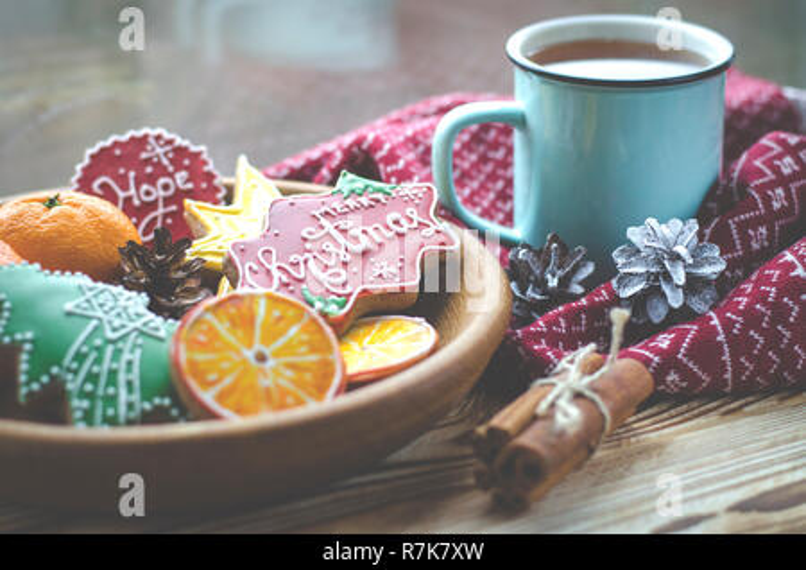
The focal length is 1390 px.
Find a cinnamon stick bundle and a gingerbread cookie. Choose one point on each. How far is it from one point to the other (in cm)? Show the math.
Cinnamon stick bundle: at (541, 438), depth ≈ 44.2 cm
Gingerbread cookie: at (344, 248), depth ≈ 50.6 cm
Gap across the image ≈ 9.0 cm
Depth gap = 50.6 - 44.2 = 6.4 cm
Straight-line distance = √(gap across the image² + depth gap²) = √(9.0² + 6.4²) = 11.0 cm
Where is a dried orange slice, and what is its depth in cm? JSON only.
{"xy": [255, 355], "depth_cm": 44.6}
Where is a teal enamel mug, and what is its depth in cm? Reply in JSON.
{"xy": [600, 133], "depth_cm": 52.8}
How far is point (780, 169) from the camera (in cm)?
57.0
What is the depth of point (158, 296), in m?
0.507
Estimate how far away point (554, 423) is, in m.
0.446
